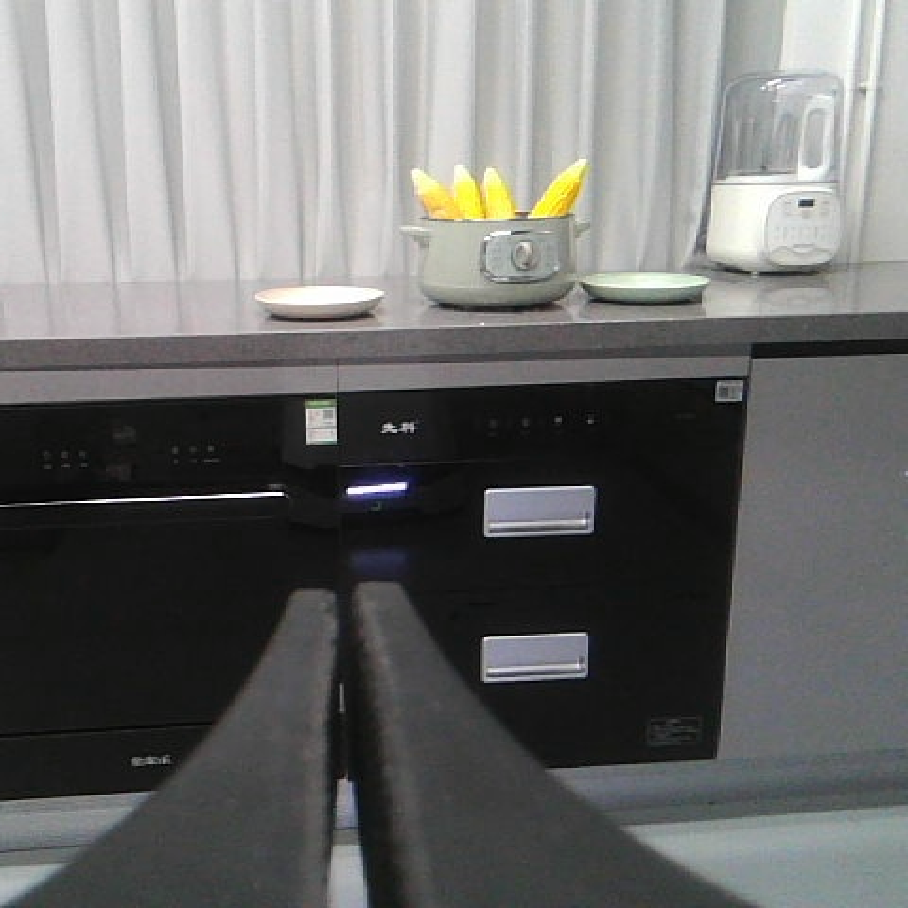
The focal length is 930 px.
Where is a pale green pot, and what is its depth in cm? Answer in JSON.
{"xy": [496, 265], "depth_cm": 135.1}
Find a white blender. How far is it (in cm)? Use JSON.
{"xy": [776, 176], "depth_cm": 172.2}
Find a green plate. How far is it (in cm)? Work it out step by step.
Location: (644, 288)
Edge pixels: (583, 289), (704, 289)
Size in pixels = 704 - 583 = 121 px
Real size ~ 17.6 cm
Distance from the camera = focal length * real size / size in pixels = 930 * 17.6 / 121 = 135.3 cm
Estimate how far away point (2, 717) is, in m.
1.376
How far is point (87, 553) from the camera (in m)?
1.320
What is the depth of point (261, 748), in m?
0.079
